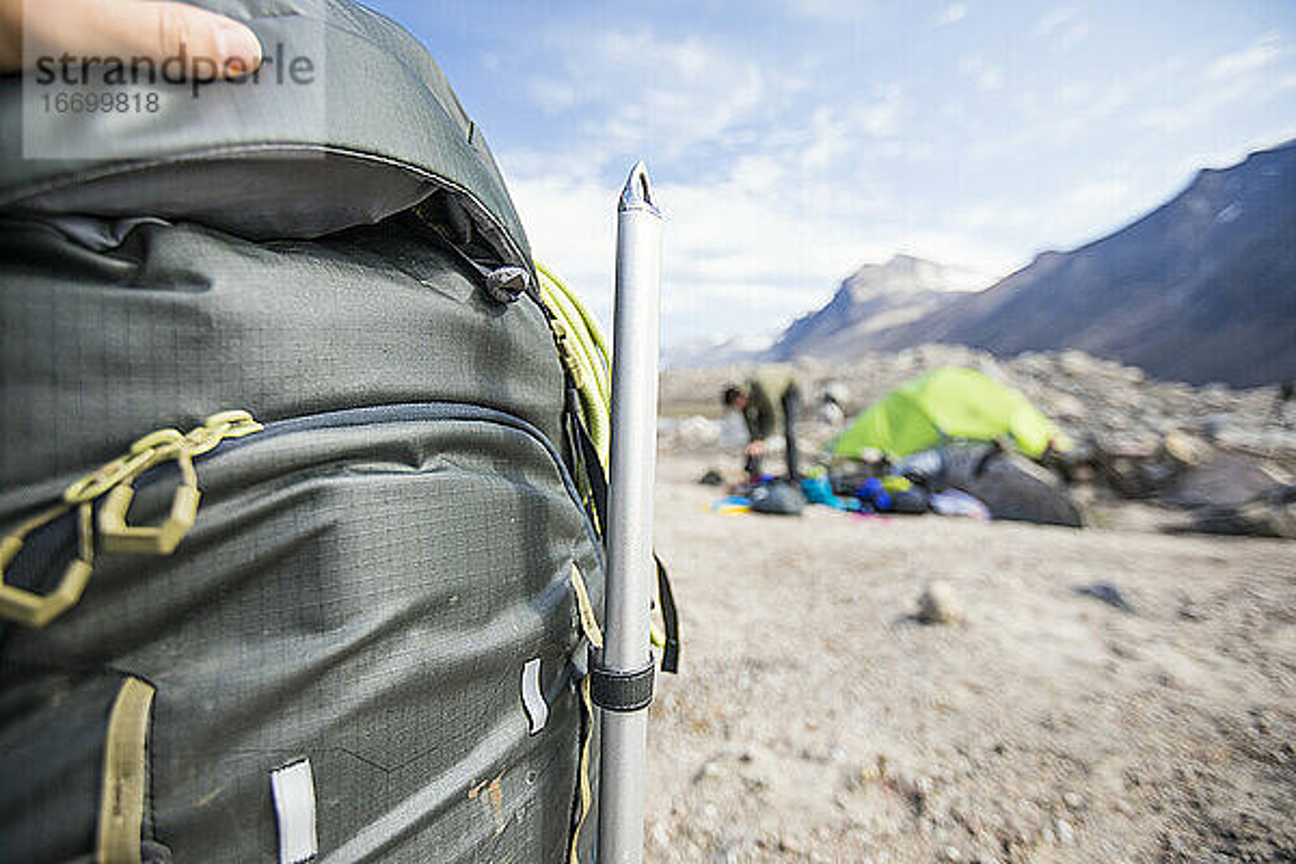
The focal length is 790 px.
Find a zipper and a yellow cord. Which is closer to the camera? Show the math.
Zipper: at (409, 415), depth ≈ 44.6 cm
Yellow cord: at (588, 366), depth ≈ 53.5 cm
Comparison: 44.6 < 53.5
Closer to the camera: zipper
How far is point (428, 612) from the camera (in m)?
0.443
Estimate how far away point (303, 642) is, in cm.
41.4
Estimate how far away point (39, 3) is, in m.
0.385
